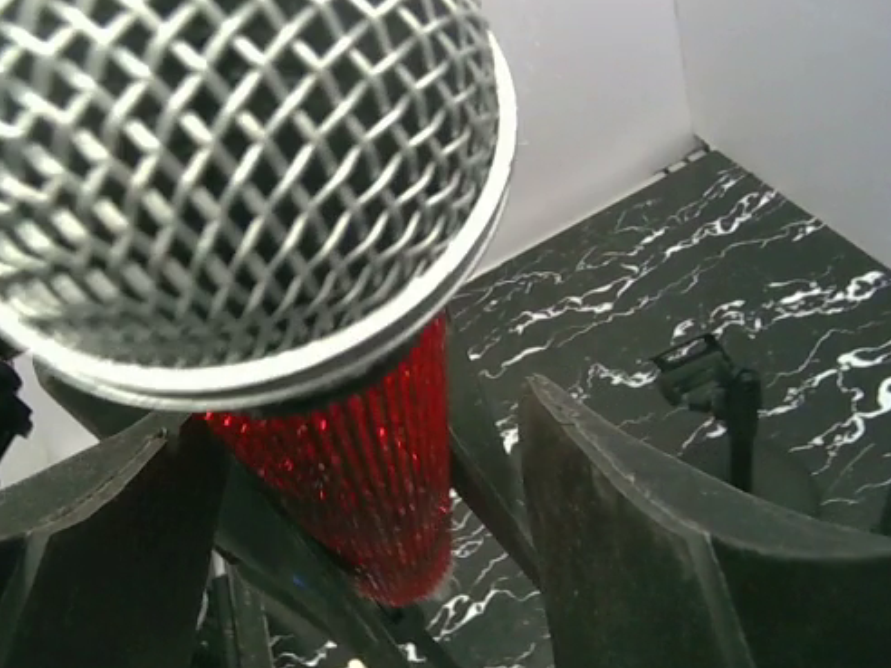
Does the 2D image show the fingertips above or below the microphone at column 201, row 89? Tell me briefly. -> In the 2D image, the fingertips are below the microphone at column 201, row 89.
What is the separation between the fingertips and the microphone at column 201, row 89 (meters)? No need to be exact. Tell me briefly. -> The gap is 0.09 meters.
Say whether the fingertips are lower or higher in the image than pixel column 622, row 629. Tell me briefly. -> The fingertips are higher in the image.
